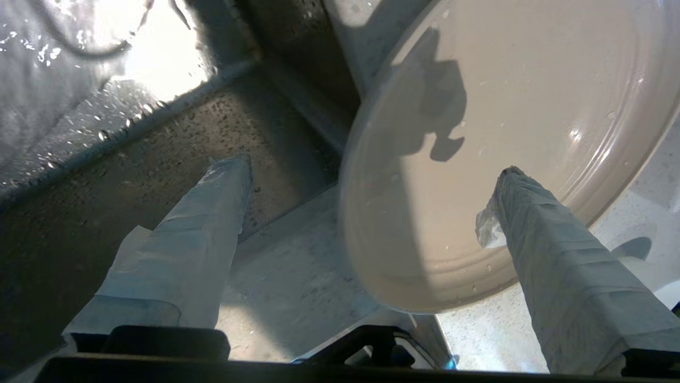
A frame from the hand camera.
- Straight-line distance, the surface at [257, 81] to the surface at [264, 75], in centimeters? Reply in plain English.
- A string stretched from the surface at [257, 81] to the surface at [264, 75] would measure 1.2 cm.
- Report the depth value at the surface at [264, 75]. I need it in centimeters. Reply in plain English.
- Seen from the camera, the surface at [264, 75] lies at a depth of 32.9 cm.
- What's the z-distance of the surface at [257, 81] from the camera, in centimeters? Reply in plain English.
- The range from the camera to the surface at [257, 81] is 33.5 cm.
